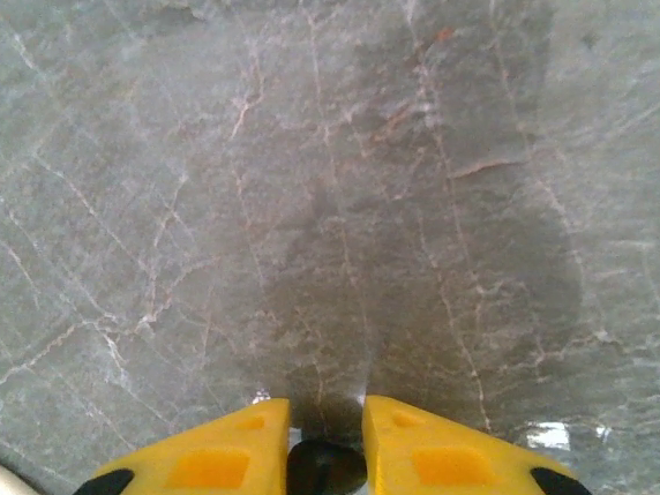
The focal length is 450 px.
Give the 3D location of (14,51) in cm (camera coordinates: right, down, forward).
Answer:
(-5.7, -3.5, 8.1)

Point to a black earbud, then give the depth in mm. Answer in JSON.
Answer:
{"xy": [324, 474], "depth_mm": 90}

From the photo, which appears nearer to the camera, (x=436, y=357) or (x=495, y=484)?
(x=495, y=484)

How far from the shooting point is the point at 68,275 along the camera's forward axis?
95 mm

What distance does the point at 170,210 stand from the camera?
8.5 cm

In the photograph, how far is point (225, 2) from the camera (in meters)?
0.070

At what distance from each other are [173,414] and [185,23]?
0.081 meters

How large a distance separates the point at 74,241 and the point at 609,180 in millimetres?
98

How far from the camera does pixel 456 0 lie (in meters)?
0.064

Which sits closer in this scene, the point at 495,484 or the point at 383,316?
the point at 495,484

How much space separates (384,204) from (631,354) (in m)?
0.048

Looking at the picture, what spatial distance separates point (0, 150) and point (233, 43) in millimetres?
54

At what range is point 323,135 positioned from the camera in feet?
0.243

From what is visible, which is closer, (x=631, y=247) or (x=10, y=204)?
(x=631, y=247)

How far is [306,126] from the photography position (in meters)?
0.074

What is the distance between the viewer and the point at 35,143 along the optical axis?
86mm

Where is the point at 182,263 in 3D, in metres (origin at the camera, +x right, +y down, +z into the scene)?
(-0.029, 0.003, 0.088)

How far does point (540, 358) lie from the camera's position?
3.10 inches
